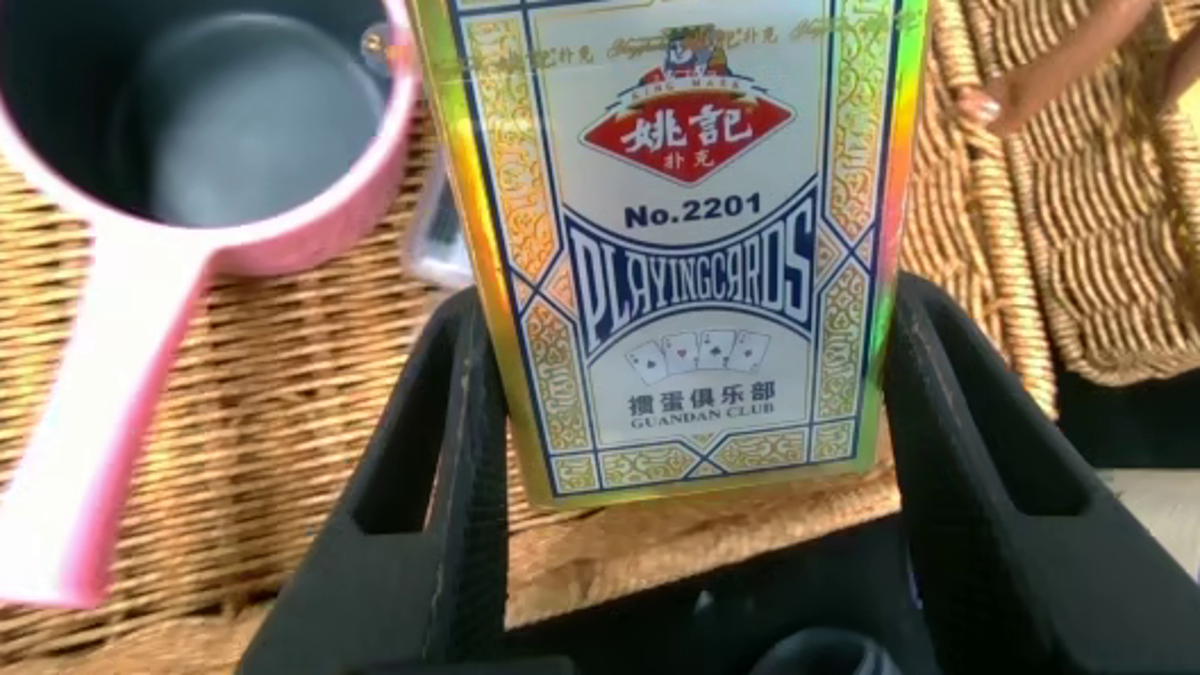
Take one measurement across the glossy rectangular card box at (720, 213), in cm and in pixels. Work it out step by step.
True size ≈ 5.6 cm
Opposite edges: (462, 213), (901, 213)
Size in pixels = 901 - 462 = 439 px
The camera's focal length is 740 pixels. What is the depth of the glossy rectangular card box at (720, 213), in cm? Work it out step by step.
Distance from the camera = focal length * true size / size in pixels = 740 * 5.6 / 439 = 9.4 cm
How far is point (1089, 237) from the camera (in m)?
0.256
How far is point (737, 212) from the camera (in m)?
0.092
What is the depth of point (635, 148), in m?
0.087
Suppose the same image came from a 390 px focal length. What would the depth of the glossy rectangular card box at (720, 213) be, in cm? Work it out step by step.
Distance from the camera = focal length * true size / size in pixels = 390 * 5.6 / 439 = 5.0 cm
